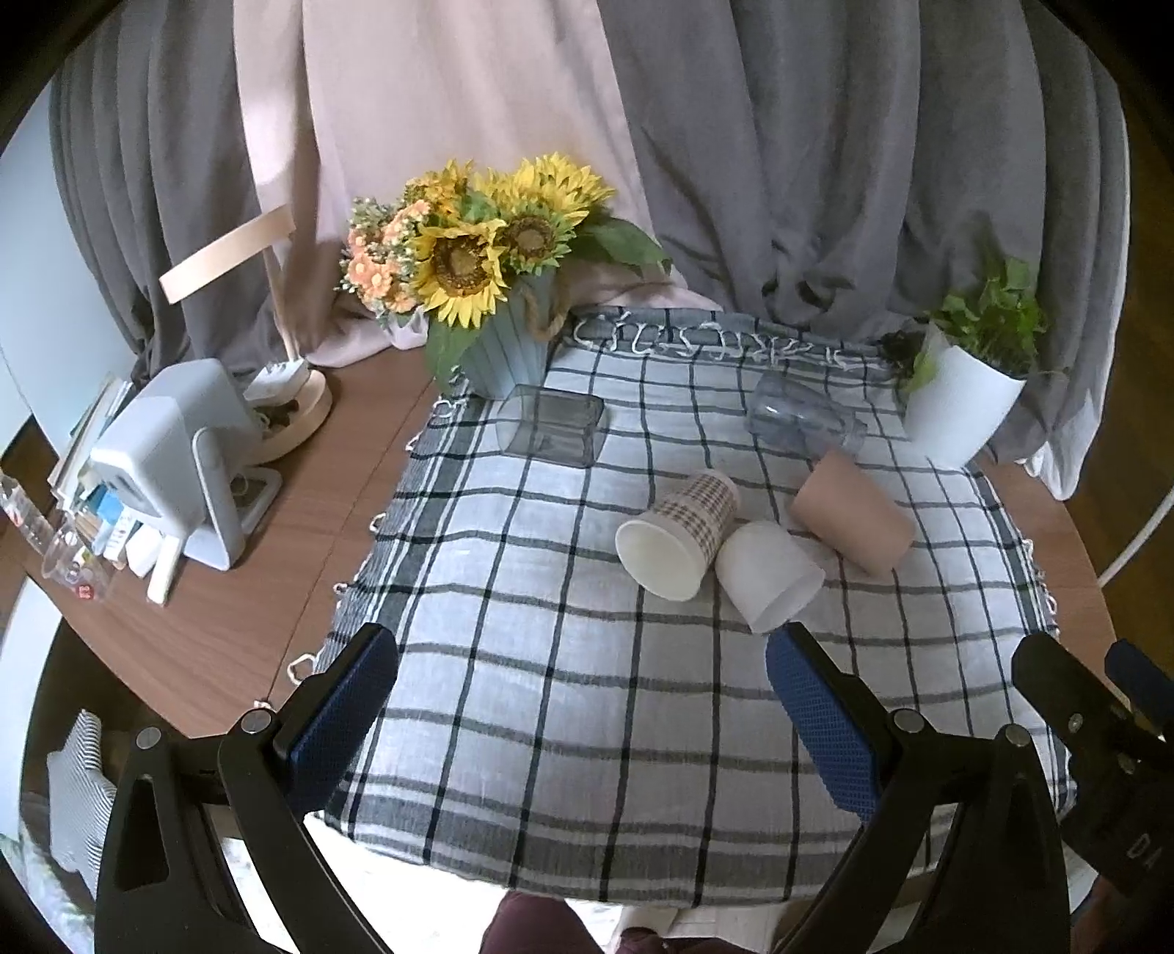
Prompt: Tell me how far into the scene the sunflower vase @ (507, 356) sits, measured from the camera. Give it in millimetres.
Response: I'd say 466 millimetres.

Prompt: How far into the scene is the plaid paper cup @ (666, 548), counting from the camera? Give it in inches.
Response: The camera is 12.0 inches from the plaid paper cup @ (666, 548).

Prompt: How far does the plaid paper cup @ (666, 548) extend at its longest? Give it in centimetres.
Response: I'd guess 10.1 centimetres.

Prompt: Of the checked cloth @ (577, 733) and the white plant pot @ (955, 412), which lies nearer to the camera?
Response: I'd say the checked cloth.

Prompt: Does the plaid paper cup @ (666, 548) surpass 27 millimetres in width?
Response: yes

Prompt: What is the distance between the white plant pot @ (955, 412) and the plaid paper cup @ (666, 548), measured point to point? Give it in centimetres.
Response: The distance is about 38.6 centimetres.

